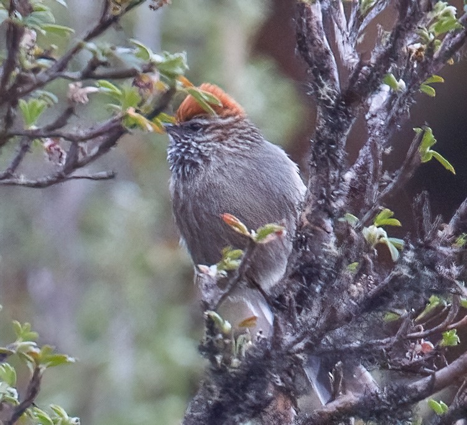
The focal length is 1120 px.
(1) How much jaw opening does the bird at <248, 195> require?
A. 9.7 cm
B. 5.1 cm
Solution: B. 5.1 cm
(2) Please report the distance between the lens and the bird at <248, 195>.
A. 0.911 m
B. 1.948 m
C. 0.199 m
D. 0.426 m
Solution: D. 0.426 m
